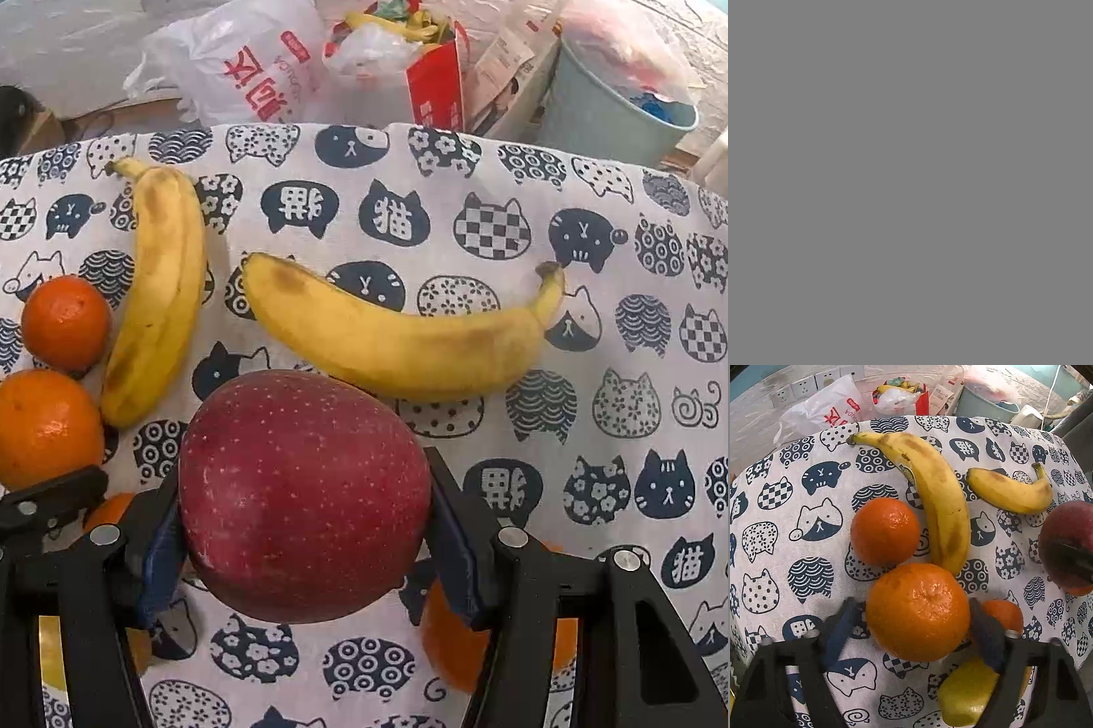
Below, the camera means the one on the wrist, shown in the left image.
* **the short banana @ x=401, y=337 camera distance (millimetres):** 165
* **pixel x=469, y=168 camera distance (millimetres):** 192
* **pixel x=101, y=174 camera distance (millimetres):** 204
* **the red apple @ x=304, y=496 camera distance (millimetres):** 79
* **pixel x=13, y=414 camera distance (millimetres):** 127
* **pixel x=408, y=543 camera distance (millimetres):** 91
